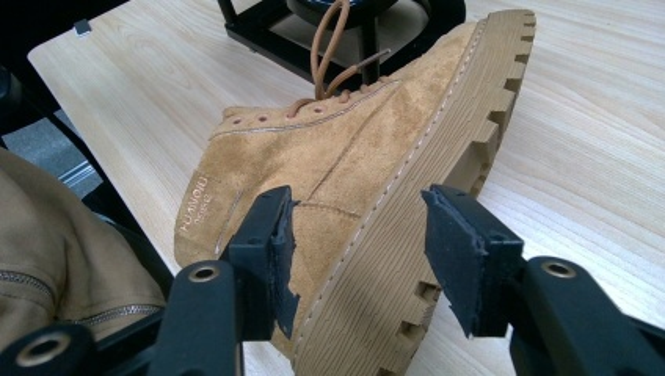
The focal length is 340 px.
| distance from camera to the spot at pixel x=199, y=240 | 17.9 cm. |
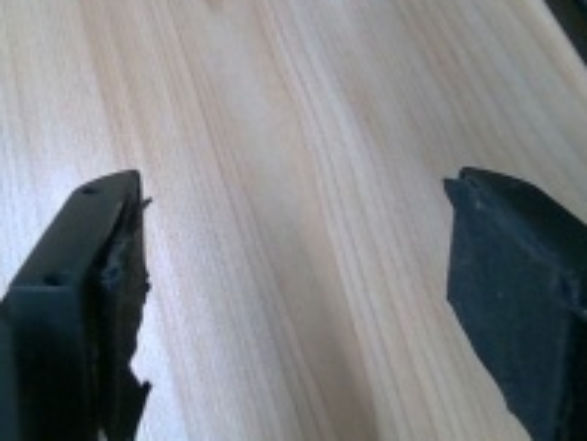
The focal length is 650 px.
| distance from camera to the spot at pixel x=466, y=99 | 18.3 cm. |
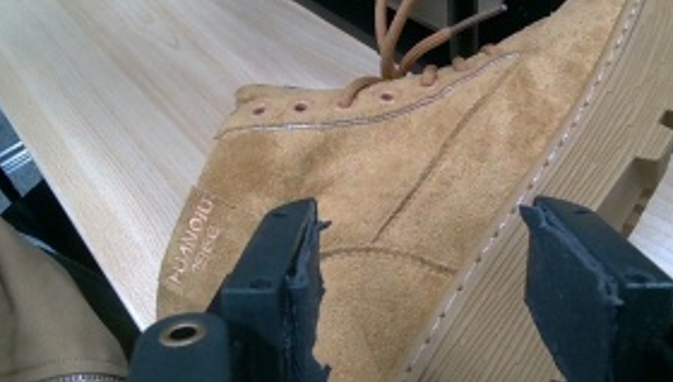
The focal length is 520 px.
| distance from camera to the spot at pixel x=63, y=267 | 32.9 cm. |
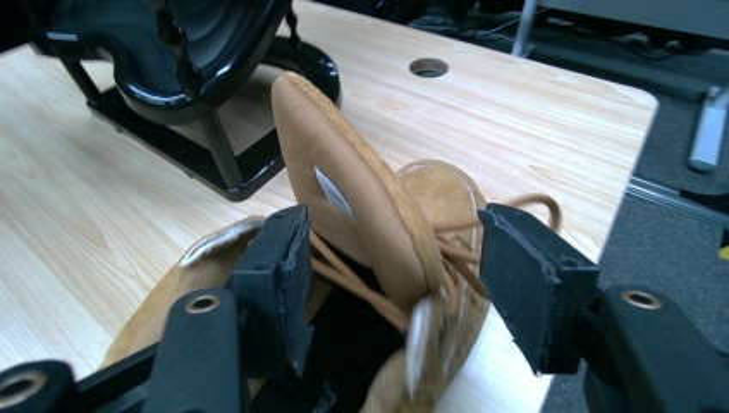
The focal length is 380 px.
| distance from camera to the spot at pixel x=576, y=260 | 7.1 cm. |
